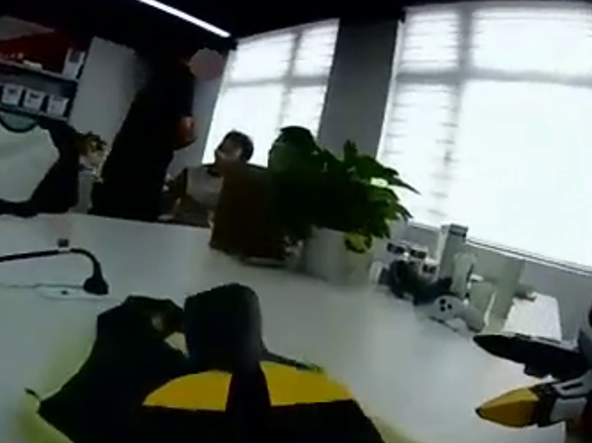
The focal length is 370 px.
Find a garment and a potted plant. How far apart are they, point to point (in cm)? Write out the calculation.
Garment: at (130, 194), depth ≈ 160.7 cm
Potted plant: at (335, 202), depth ≈ 93.7 cm
Gap in the image plane ≈ 75.9 cm
Depth gap = 160.7 - 93.7 = 67.0 cm
Total distance = sqrt(gap in the image plane^2 + depth gap^2) = sqrt(75.9^2 + 67.0^2) = 101.2 cm
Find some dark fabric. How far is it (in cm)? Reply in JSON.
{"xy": [55, 194], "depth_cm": 98.4}
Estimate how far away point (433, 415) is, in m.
0.322
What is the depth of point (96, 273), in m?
0.485
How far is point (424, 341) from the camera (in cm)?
57.3
